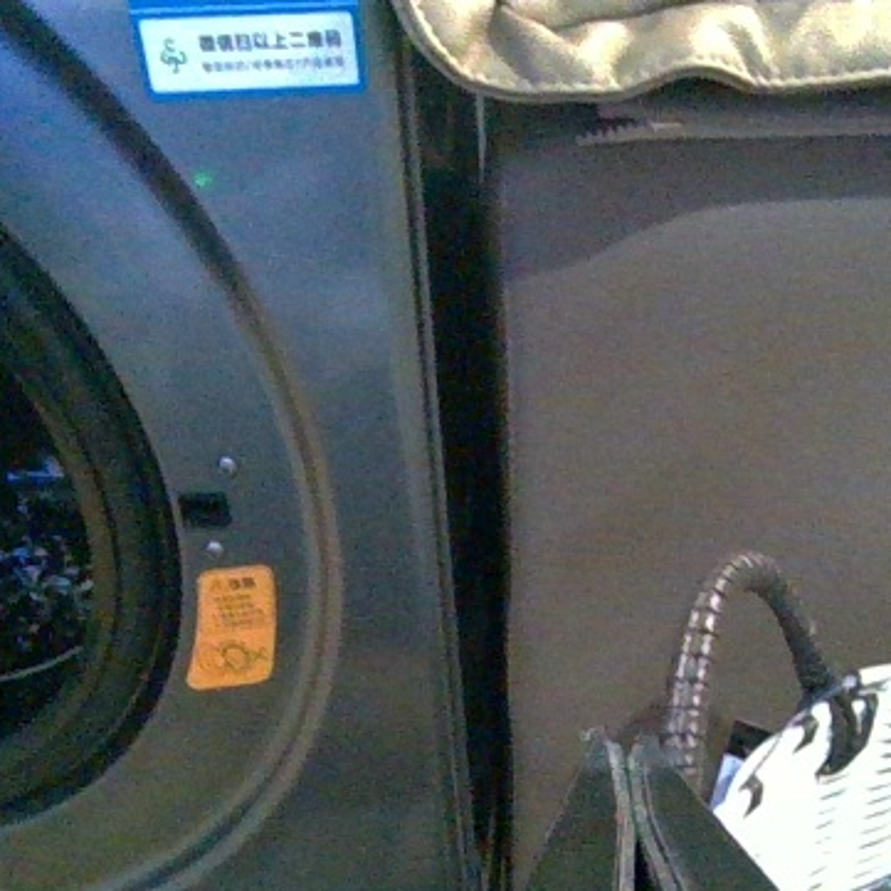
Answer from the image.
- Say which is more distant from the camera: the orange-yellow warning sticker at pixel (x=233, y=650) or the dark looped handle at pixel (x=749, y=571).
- the orange-yellow warning sticker
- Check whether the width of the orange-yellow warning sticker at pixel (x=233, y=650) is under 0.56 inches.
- no
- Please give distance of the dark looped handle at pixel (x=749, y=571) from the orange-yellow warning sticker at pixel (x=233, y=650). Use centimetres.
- 23.6 centimetres
